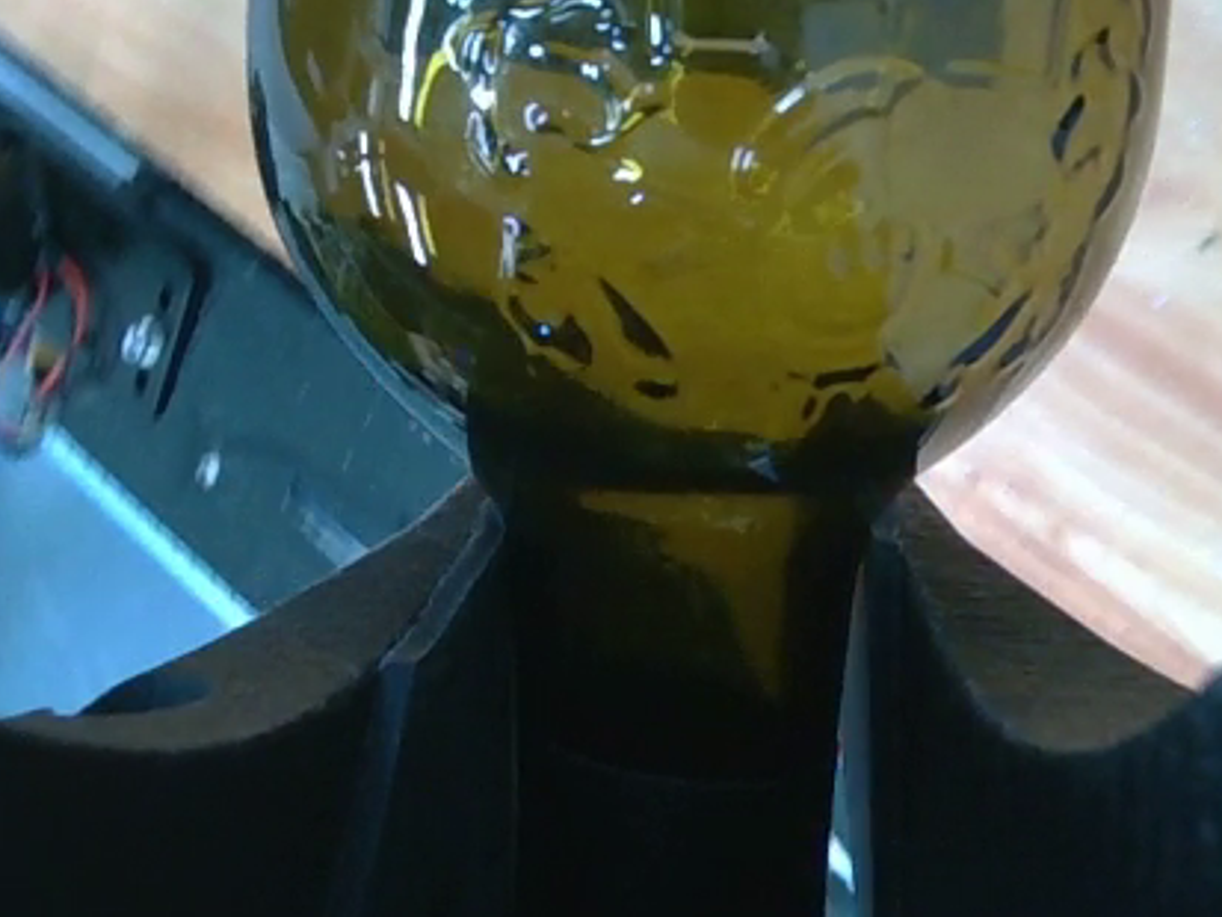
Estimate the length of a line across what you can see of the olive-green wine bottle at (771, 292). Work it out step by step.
True size: about 6.7 cm
Edges: (321, 292), (1093, 292)
Size in the image = 1093 - 321 = 772 px
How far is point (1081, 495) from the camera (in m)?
0.311
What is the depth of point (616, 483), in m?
0.106
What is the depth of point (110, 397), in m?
0.477
